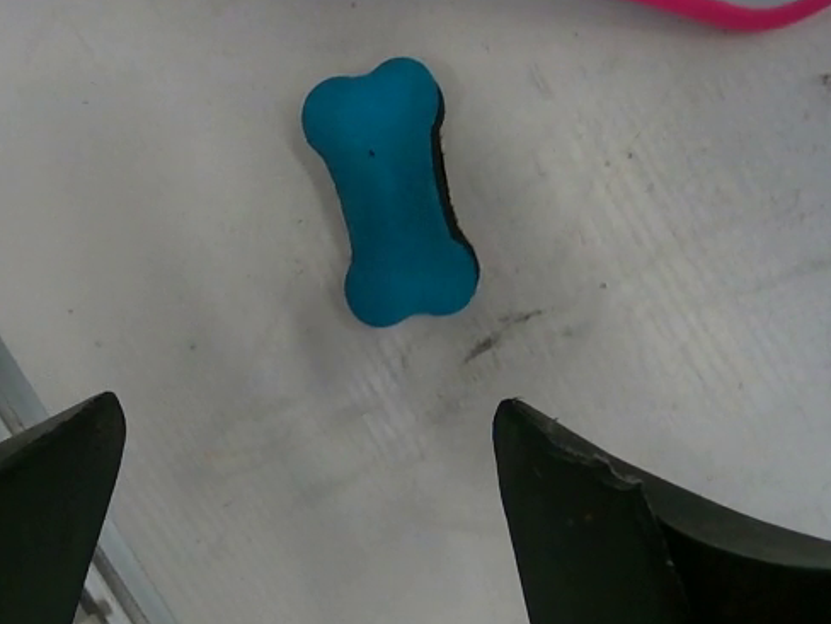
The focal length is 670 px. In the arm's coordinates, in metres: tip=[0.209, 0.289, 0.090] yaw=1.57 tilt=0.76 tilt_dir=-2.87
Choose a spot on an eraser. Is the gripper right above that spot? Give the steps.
Eraser: pixel (392, 195)
Where the gripper would land: (372, 355)
Offset right in the picture ≈ 0.010 m
Offset up in the picture ≈ 0.051 m
Picture right, in the arm's axes = (cos(yaw), sin(yaw)) = (cos(1.57), sin(1.57)) = (0.001, 1.000)
Picture up, in the arm's axes = (-sin(yaw), cos(yaw)) = (-1.000, 0.001)
Move = offset right × picture right + offset up × picture up = 0.010 × (0.001, 1.000) + 0.051 × (-1.000, 0.001) = (-0.051, 0.010) m
New position = tip + move = (0.209, 0.289) + (-0.051, 0.010) = (0.158, 0.299) m
Distance to move = √((-0.051)² + 0.010²) = 0.052 m
Lined up (within 0.02 m)? 0.052 ≥ 0.02, so no
